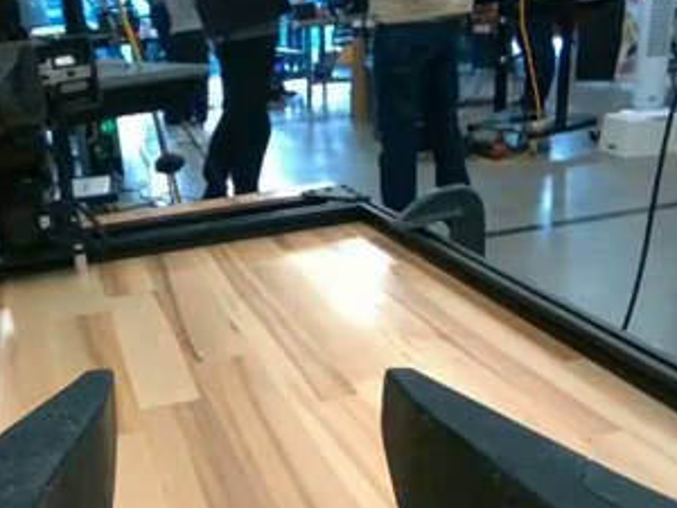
depth of the point at 393,66
In metres, please.
Answer:
That's 2.98 m.
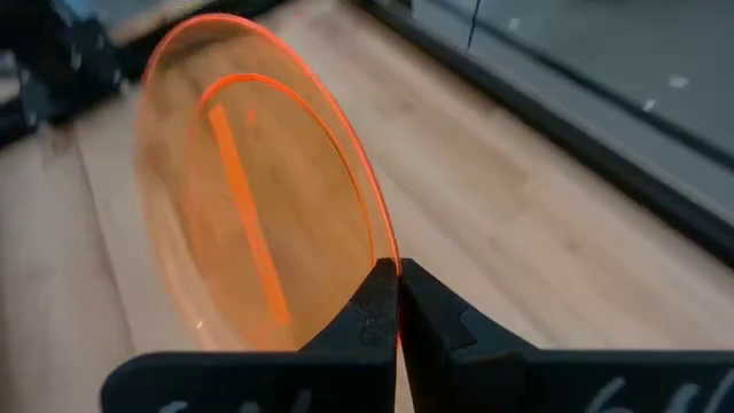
depth of the point at 138,192
In metres, please.
Answer:
That's 0.38 m.
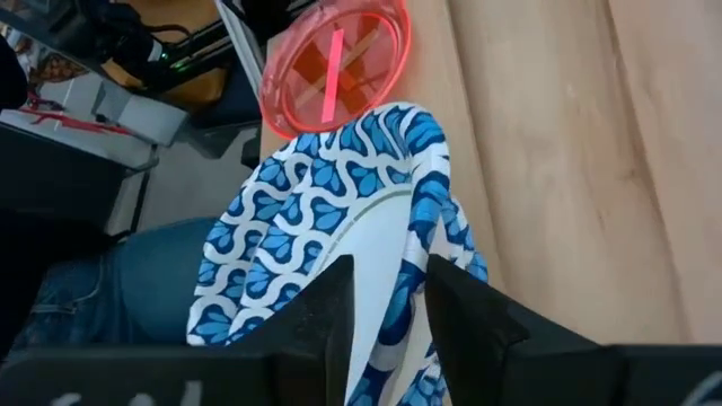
depth of the point at 284,63
In metres, please.
Answer:
That's 0.35 m.
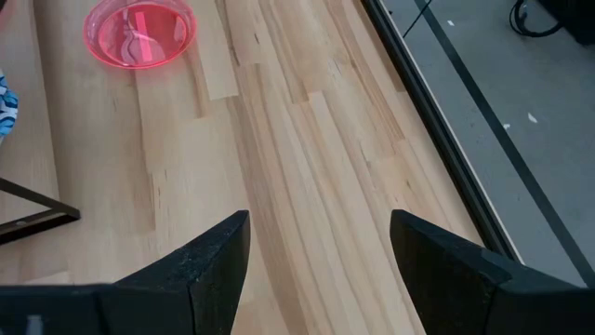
depth of the point at 129,88
In metres, please.
Answer:
That's 0.41 m.
